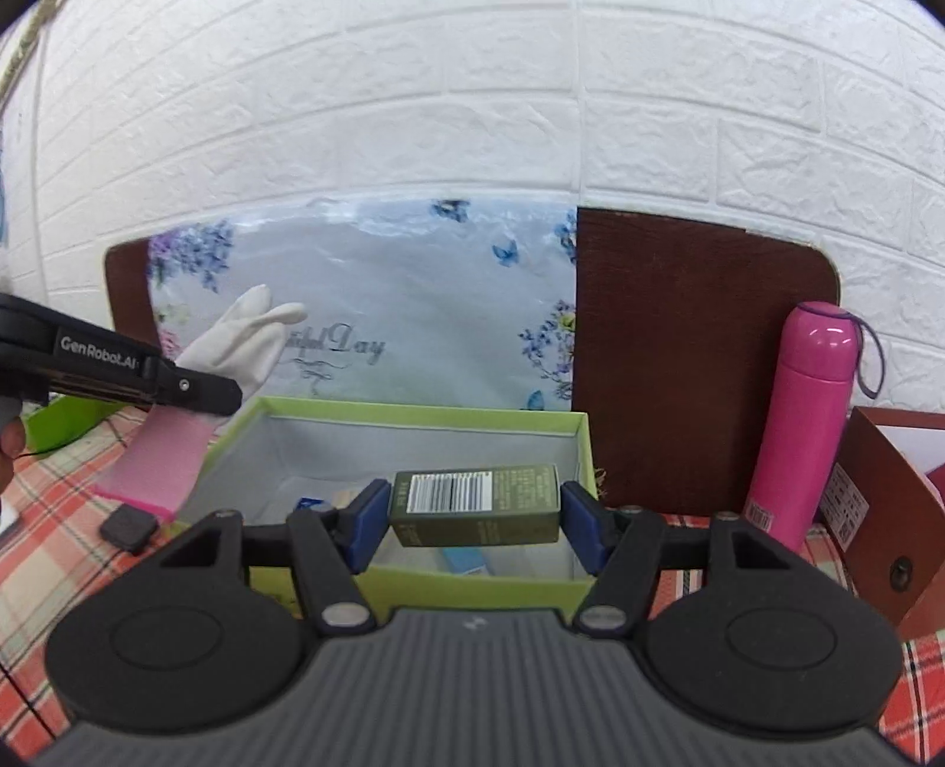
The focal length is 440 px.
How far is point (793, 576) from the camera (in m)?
0.055
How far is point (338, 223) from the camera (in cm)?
33.1
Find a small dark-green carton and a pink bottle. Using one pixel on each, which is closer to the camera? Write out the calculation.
Small dark-green carton: at (503, 504), depth: about 12.8 cm
Pink bottle: at (821, 339), depth: about 21.8 cm
Comparison: 12.8 < 21.8
Closer to the camera: small dark-green carton
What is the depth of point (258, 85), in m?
0.317
